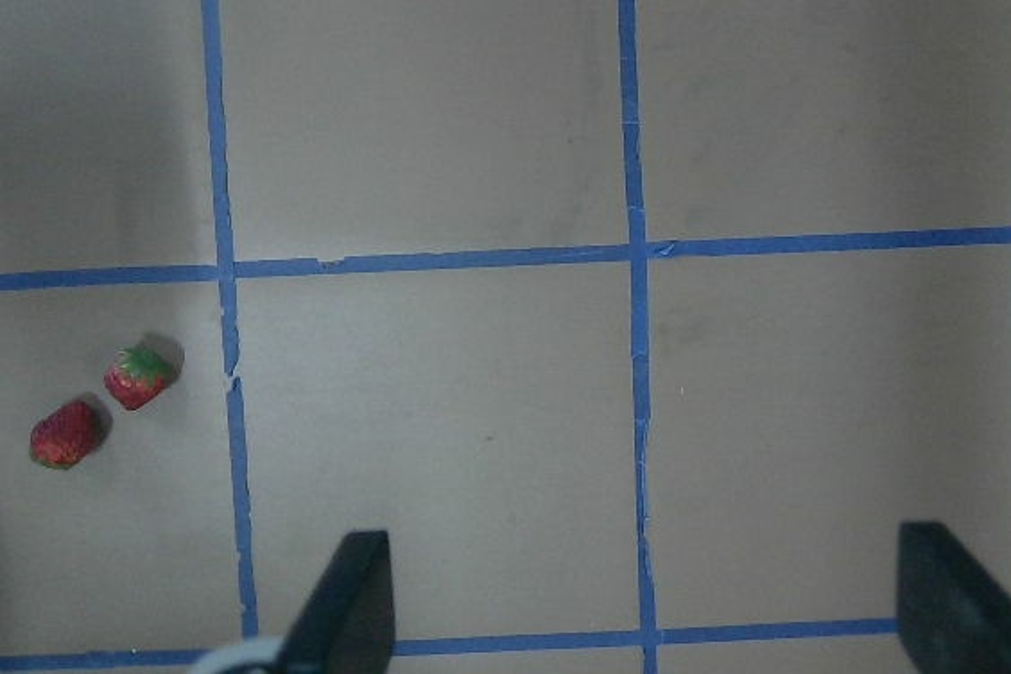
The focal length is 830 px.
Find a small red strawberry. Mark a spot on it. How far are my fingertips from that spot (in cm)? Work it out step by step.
Where the fingertips would meet: pixel (639, 546), depth ≈ 16.0 cm
Small red strawberry: pixel (65, 436), depth ≈ 47.1 cm
Ahead = object depth − fingertip depth = 47.1 − 16.0 = 31.1 cm
Right of the fingertips ≈ -30.2 cm
Down from the fingertips ≈ 5.0 cm
Total distance = √(ahead² + right² + down²) = √(31.1² + (-30.2)² + 5.0²) = 43.6 cm
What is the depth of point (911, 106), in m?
0.489
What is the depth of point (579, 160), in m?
0.489
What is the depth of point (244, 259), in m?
0.490
